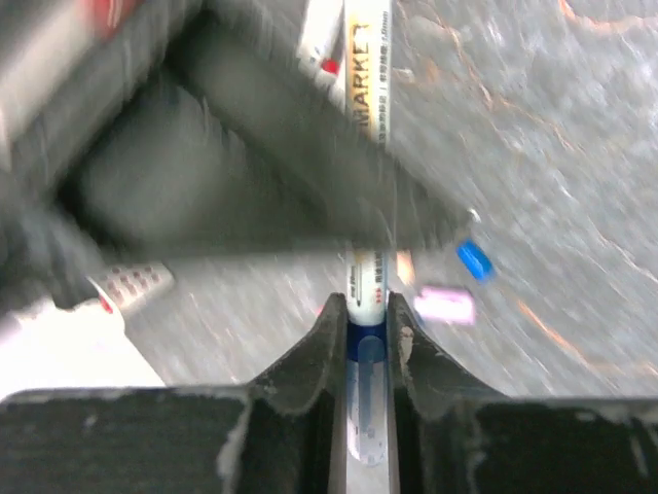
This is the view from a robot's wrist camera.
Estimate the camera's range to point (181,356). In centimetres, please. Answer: 61.7 centimetres
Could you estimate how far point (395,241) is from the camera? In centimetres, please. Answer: 11.8 centimetres
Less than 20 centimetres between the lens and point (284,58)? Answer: Yes
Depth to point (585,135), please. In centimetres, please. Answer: 26.6 centimetres
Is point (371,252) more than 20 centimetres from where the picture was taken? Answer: No
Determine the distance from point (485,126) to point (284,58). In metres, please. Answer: 0.227 metres
